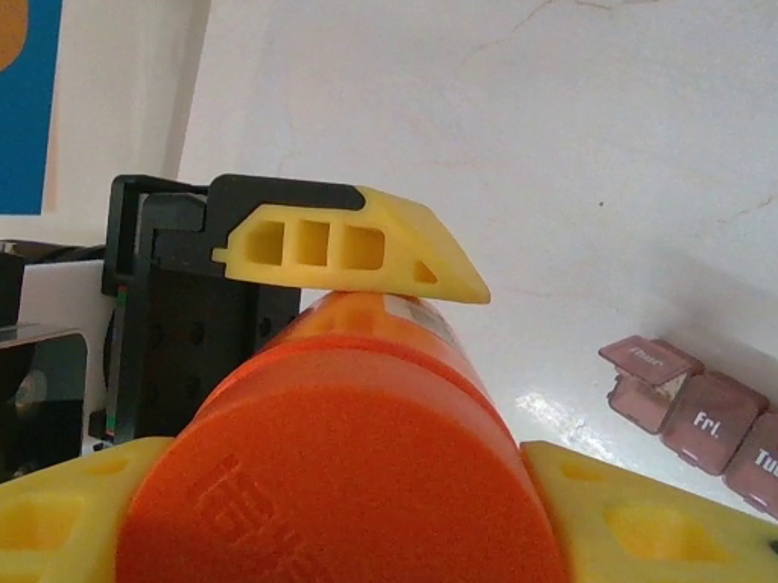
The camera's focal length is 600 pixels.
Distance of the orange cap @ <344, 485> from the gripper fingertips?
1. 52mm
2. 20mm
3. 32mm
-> 3
